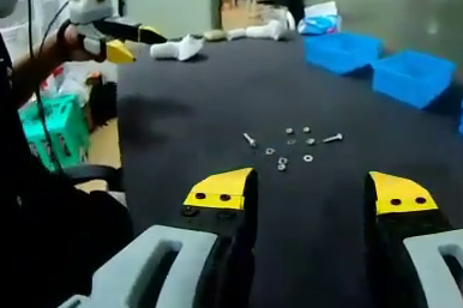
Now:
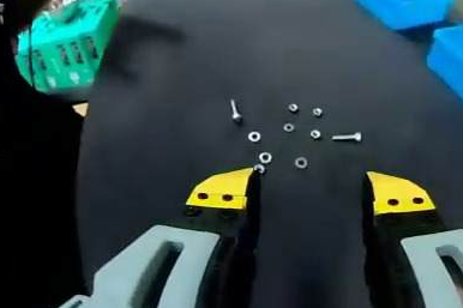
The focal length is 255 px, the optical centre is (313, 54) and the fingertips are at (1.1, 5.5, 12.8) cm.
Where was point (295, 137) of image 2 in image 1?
[297, 146]
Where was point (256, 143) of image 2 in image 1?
[272, 154]
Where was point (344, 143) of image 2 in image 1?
[332, 142]
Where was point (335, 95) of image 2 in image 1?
[313, 120]
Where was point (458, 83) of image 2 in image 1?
[401, 93]
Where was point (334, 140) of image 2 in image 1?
[324, 142]
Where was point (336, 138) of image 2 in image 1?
[325, 141]
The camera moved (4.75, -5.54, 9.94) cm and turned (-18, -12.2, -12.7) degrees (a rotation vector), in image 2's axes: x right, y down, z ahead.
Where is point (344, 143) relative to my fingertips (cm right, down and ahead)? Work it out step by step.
Match in image 1: (332, 142)
Lens distortion: small
Without the rotation = (332, 142) rotated by (18, 12.2, 12.7) degrees = (375, 68)
Parallax in y = 68 - 143 = -75 px
Pixels from centre = 68 - 54 = 14 px
Depth = (focal length × move down - pixels from centre × move ahead) / parallax = (255 × (-5.54) - 14 × 9.94) / (-75) = (-1412.7 - 139.16) / (-75) = -1551.86 / (-75) = 20.7 cm
Right of the camera ≈ 2.7 cm
Down from the camera ≈ 7.6 cm
From the fingertips = (right, down, depth) - fingertips = (2.7, 7.6, 20.7) - (1.1, 5.5, 12.8) = (1.6, 2.1, 7.9) cm
Would closing now pinch that exact spot? no
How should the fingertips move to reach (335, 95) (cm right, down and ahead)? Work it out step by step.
Match in image 1: (313, 120)
Lens distortion: small
Without the rotation = (313, 120) rotated by (18, 12.2, 12.7) degrees = (362, 44)
Parallax in y = 44 - 95 = -51 px
Pixels from centre = 44 - 54 = -10 px
Depth = (focal length × move down - pixels from centre × move ahead) / parallax = (255 × (-5.54) - (-10) × 9.94) / (-51) = (-1412.7 - (-99.4)) / (-51) = -1313.3 / (-51) = 25.8 cm
Right of the camera = (x - centre x) × depth / focal length = (335 - 313) × 25.8 / 255 = 2.2 cm
Down from the camera = (y - centre y) × depth / focal length = (95 - 54) × 25.8 / 255 = 4.1 cm
From the fingertips = (right, down, depth) - fingertips = (2.2, 4.1, 25.8) - (1.1, 5.5, 12.8) = (1.1, -1.4, 13.0) cm
Would closing now pinch that exact spot? no
